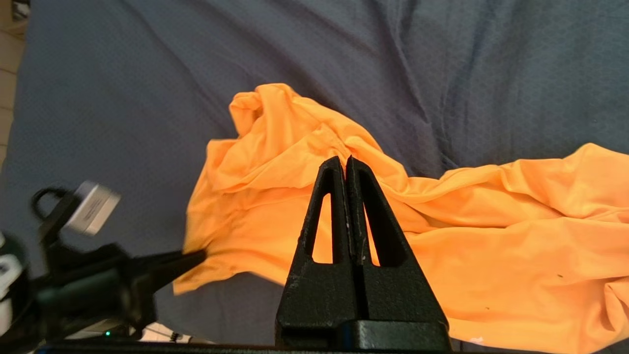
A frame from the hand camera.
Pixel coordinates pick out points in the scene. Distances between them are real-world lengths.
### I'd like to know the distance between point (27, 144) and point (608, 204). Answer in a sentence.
A straight line from point (27, 144) to point (608, 204) would be 745 mm long.

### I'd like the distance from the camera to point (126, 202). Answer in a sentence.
As far as I can tell, point (126, 202) is 438 mm from the camera.

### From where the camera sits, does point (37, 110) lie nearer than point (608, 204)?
no

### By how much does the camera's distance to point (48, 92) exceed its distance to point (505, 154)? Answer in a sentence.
Subtracting the depth of point (505, 154) from that of point (48, 92) gives 185 mm.

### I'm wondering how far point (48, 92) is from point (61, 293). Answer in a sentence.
Measured point to point, point (61, 293) and point (48, 92) are 399 mm apart.

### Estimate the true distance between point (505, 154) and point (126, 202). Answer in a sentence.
Taking depth into account, point (505, 154) and point (126, 202) are 472 mm apart.

